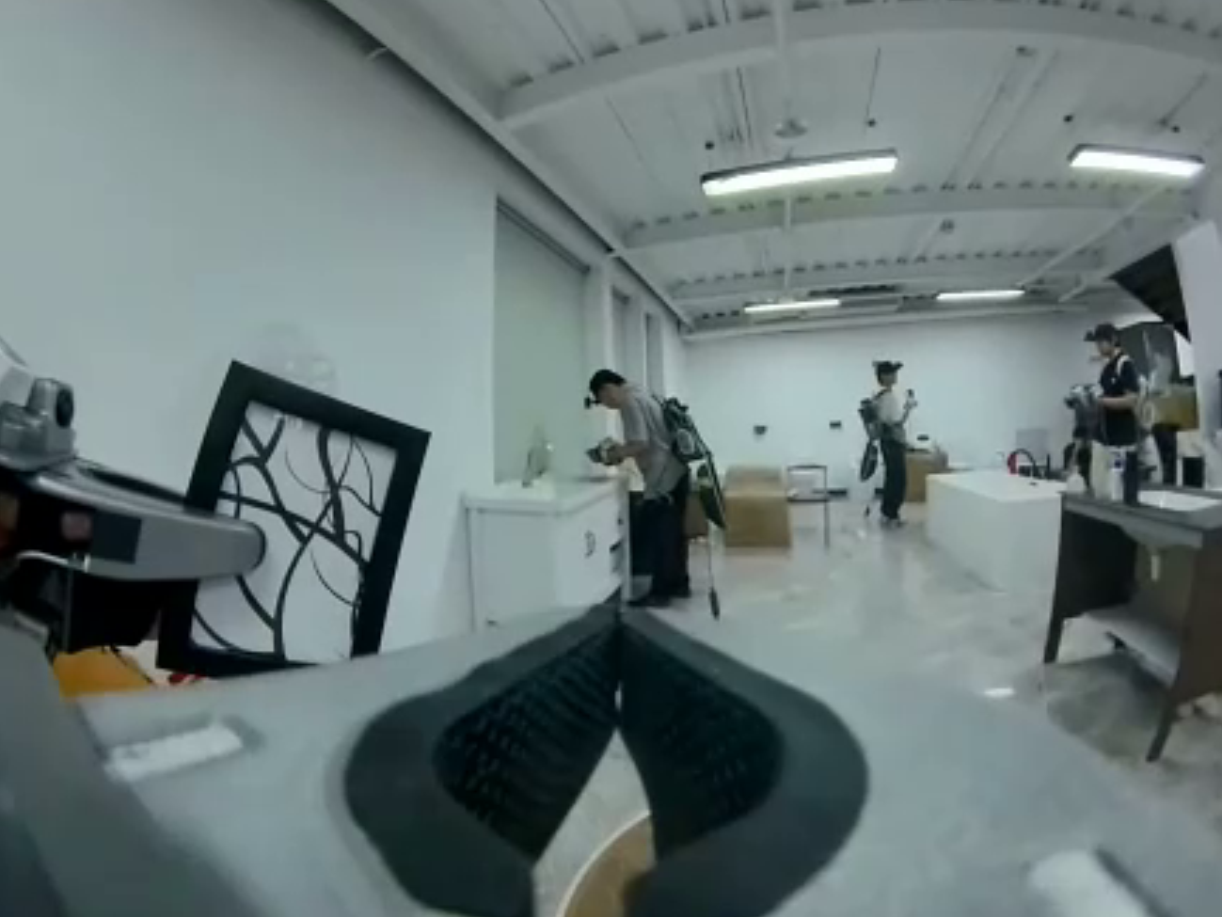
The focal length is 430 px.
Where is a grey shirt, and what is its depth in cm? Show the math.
Pixel: (642, 416)
Opposite edges: (627, 385), (670, 492)
Apparent size = √((670 - 627)² + (492 - 385)²) = 115 px
Physical size ≈ 68.8 cm
Depth = focal length × physical size / apparent size = 430 × 68.8 / 115 = 257.3 cm
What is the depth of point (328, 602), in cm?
17.8
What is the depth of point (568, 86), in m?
1.86
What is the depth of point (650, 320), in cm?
495.2
